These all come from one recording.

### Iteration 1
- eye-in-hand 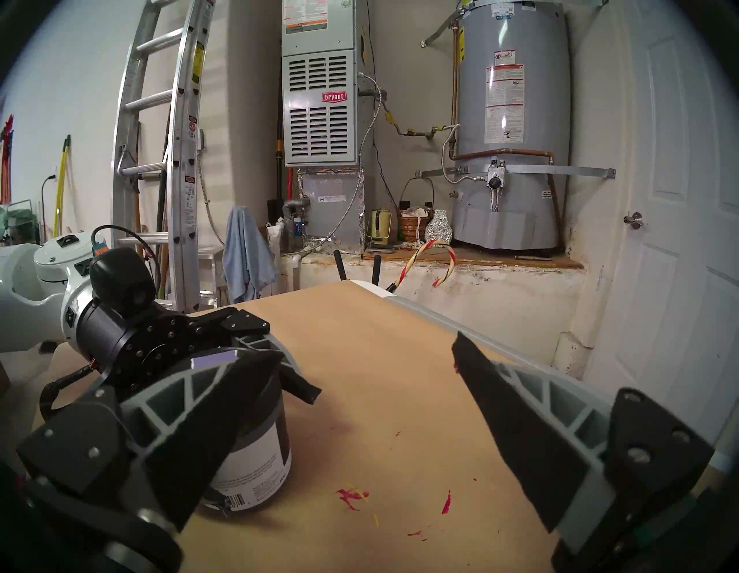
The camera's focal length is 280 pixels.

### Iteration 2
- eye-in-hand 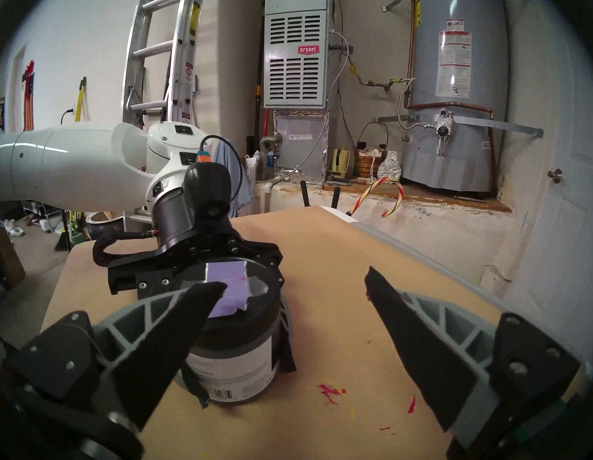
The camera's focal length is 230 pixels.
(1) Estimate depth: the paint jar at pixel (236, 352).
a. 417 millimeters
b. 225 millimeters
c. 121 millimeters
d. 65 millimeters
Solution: c.
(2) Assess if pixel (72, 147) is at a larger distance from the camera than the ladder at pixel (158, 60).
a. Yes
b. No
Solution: b.
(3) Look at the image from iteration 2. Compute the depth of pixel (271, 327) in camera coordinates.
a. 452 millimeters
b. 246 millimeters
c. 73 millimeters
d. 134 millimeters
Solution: d.
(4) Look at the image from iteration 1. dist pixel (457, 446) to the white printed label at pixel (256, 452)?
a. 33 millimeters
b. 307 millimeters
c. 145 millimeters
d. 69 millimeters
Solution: c.
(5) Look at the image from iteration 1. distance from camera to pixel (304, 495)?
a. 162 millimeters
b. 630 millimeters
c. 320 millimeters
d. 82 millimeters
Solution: a.
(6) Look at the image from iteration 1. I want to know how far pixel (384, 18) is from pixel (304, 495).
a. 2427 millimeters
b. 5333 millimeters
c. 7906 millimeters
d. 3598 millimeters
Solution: a.
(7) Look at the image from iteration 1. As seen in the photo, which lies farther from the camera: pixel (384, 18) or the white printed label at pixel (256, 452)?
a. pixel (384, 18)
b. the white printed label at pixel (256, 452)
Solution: a.
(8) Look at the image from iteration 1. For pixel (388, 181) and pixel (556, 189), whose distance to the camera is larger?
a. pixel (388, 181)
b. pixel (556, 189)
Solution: a.
